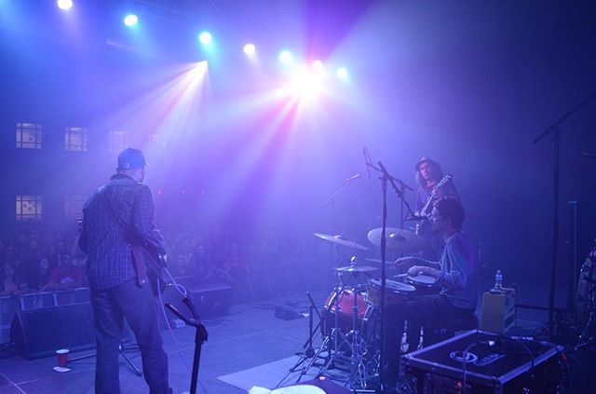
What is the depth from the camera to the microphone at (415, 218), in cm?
515.8
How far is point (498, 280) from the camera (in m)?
6.582
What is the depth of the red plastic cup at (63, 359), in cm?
495.7
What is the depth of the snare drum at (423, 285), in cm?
461.3
